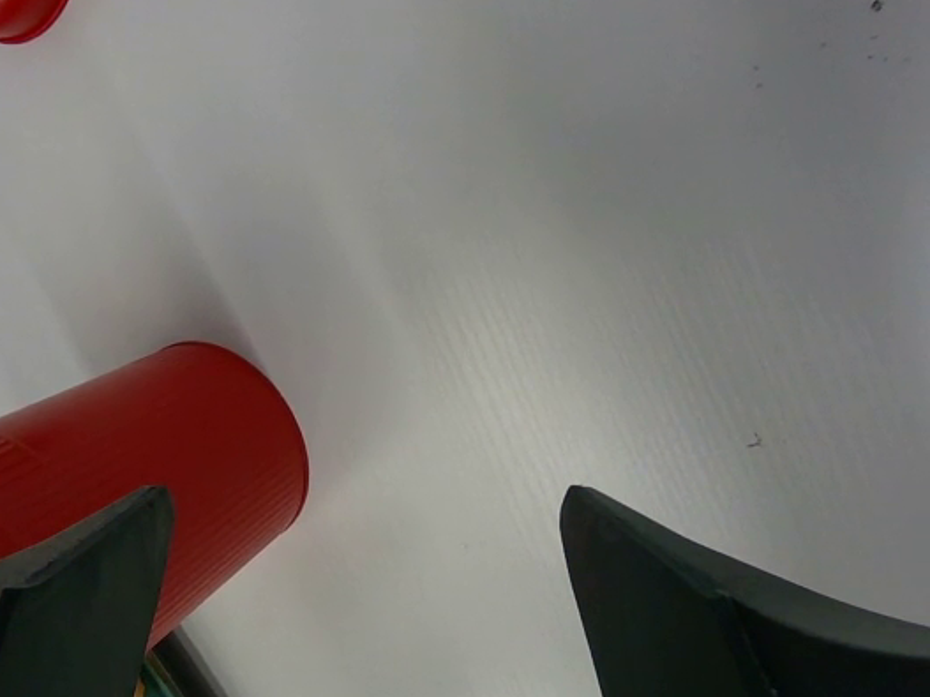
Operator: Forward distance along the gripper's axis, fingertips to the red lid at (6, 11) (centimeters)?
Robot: ~21.9 centimeters.
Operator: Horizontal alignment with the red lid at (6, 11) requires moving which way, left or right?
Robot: Left.
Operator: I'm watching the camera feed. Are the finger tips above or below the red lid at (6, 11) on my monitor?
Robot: Below.
